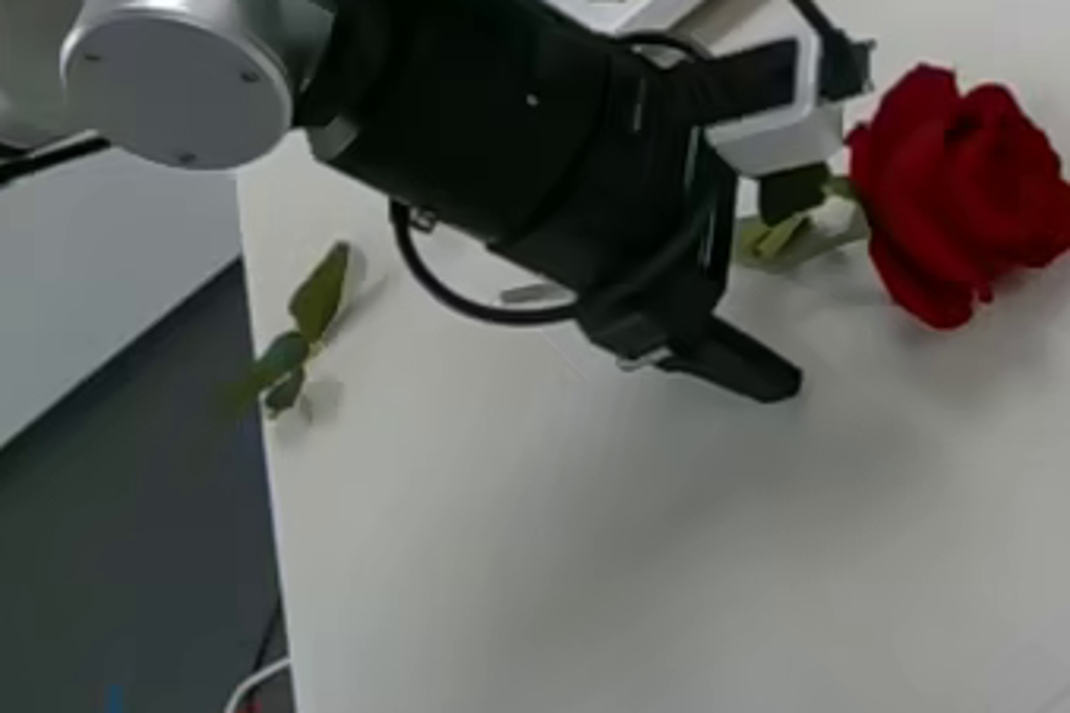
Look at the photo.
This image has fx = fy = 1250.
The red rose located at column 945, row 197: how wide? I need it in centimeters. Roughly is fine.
7 centimeters.
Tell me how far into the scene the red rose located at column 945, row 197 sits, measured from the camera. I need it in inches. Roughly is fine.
17 inches.
